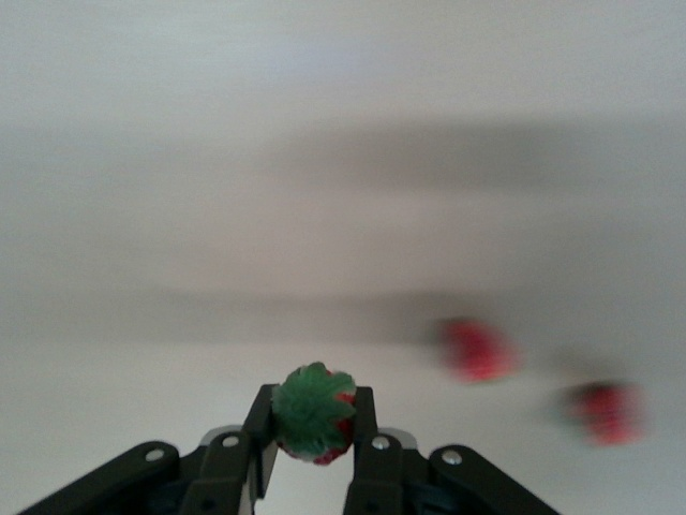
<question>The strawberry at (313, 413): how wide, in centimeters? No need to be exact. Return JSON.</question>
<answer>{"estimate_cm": 3}</answer>
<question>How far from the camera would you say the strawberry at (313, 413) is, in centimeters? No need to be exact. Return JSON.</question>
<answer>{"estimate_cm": 13}</answer>
